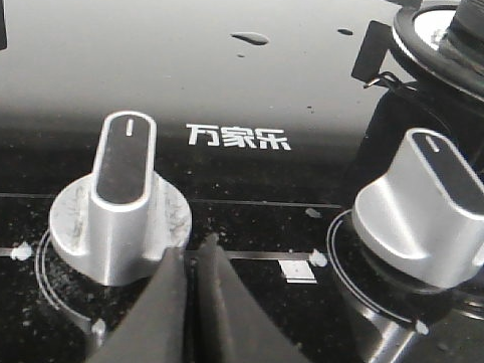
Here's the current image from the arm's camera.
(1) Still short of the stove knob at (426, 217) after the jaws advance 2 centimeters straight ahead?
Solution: Yes.
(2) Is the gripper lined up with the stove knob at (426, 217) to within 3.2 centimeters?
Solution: No.
